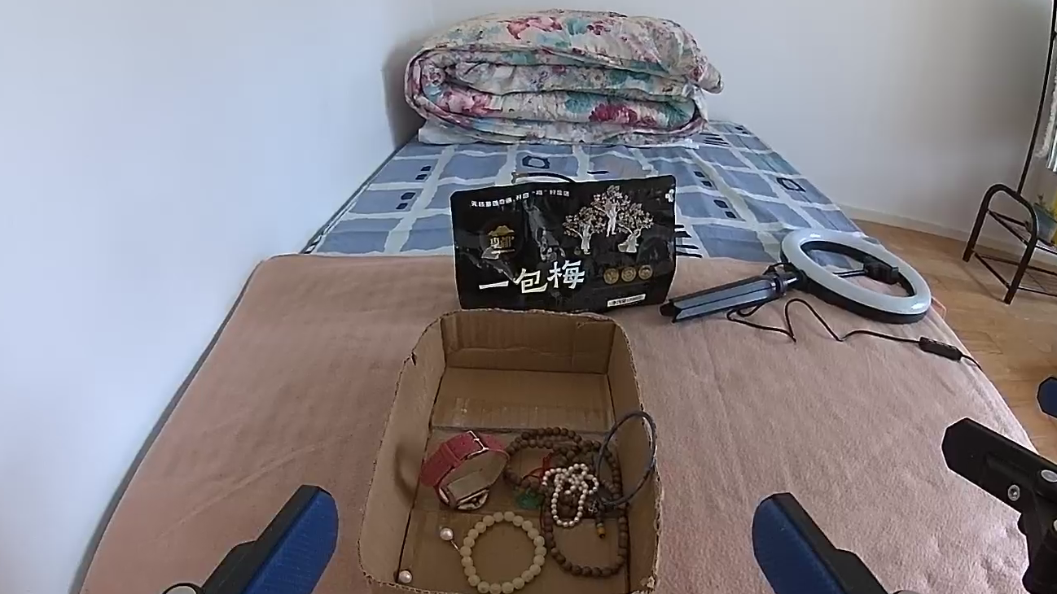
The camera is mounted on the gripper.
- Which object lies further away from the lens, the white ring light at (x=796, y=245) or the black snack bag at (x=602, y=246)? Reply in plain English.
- The white ring light is further.
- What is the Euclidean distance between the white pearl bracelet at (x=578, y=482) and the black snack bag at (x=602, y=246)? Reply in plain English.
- About 26.1 cm, straight-line.
